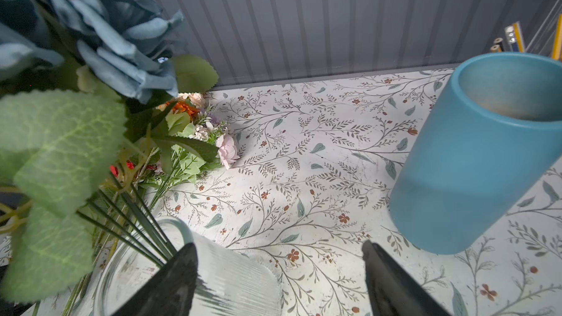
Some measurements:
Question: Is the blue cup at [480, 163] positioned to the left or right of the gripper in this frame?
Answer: Should be right.

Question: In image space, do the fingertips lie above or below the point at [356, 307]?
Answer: In the 2D image, the fingertips are above the point at [356, 307].

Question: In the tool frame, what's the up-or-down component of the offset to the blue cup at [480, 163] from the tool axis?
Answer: The blue cup at [480, 163] is 0.6 centimeters up.

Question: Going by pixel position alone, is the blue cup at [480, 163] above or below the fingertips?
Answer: In the photo, the blue cup at [480, 163] is above the fingertips.

